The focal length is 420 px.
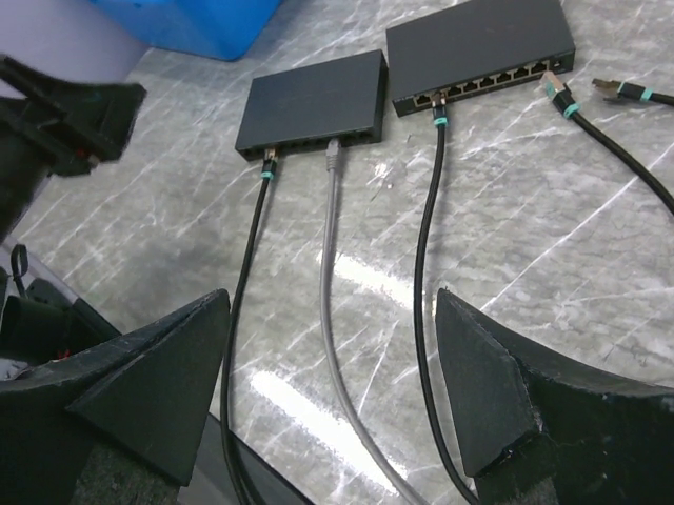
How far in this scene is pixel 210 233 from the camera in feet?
1.459

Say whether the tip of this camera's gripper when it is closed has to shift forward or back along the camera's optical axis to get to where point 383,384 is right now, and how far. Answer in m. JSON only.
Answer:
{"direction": "forward", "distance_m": 0.165}

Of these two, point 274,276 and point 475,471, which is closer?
point 475,471

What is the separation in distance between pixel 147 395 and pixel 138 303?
399 mm

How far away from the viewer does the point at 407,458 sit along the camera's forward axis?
28.9 cm

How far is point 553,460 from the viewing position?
0.212 ft

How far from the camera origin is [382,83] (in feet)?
1.373

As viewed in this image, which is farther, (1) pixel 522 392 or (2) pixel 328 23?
(2) pixel 328 23

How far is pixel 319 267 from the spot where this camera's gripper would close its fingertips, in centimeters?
22.9

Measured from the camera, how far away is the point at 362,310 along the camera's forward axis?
34.4 cm

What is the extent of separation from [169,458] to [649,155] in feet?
1.189

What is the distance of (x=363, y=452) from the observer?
0.300m

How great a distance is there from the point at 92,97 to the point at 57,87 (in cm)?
2.6

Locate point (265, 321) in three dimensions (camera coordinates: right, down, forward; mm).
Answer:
(-72, 64, 375)

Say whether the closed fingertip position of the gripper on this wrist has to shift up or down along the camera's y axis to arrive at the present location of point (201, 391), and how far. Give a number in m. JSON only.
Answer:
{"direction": "down", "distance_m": 0.023}

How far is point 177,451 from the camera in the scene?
0.343 feet

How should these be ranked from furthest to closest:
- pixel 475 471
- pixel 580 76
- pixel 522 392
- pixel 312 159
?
pixel 312 159, pixel 580 76, pixel 475 471, pixel 522 392

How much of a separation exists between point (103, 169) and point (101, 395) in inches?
23.25

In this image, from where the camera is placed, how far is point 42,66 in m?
0.595

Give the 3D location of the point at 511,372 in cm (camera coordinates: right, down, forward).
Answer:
(3.2, 2.4, 8.0)

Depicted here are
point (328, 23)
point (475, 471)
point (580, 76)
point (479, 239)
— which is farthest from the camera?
point (328, 23)

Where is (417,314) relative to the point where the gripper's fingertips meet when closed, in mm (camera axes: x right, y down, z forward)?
(59, 28, 156)

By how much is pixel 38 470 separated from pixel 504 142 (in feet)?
1.212

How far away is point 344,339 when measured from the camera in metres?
0.340

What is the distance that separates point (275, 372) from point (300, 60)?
1.205ft

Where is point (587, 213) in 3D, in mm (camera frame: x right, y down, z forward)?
(181, -28, 308)

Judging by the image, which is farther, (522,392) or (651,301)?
(651,301)
